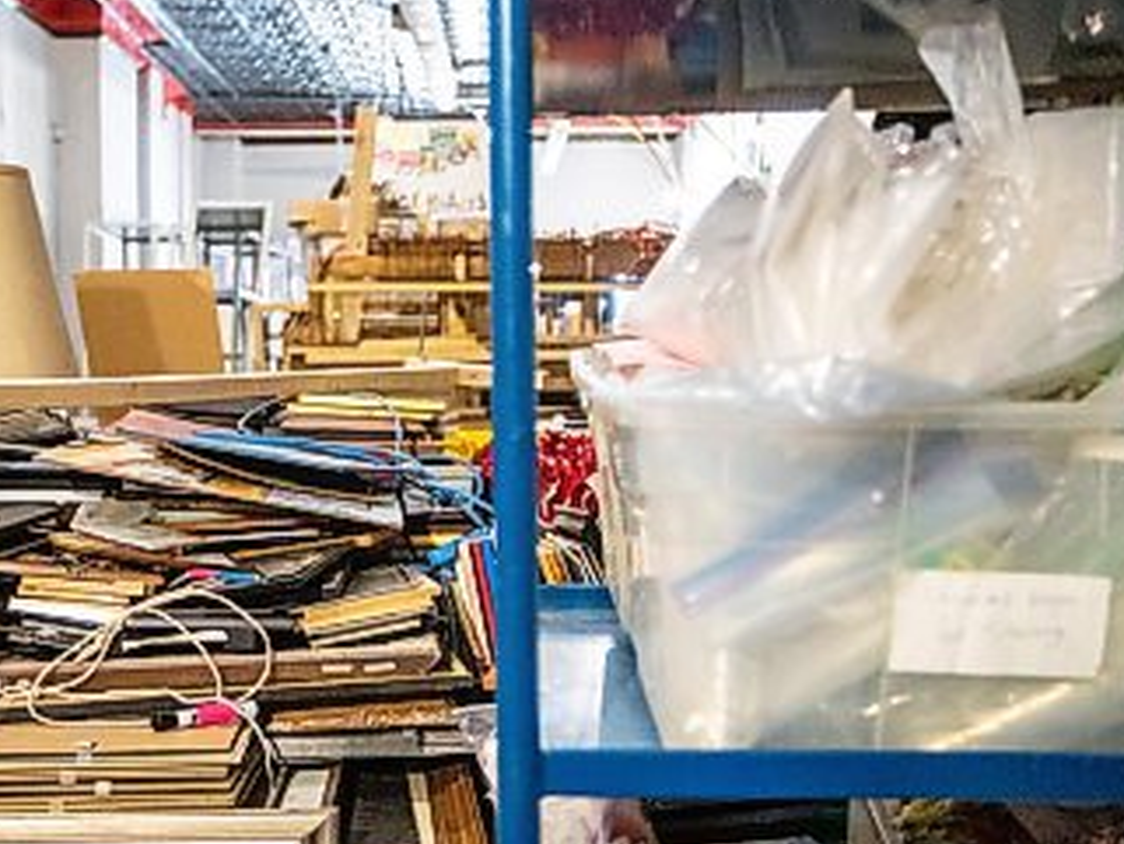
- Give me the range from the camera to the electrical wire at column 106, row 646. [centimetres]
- 220.2 centimetres
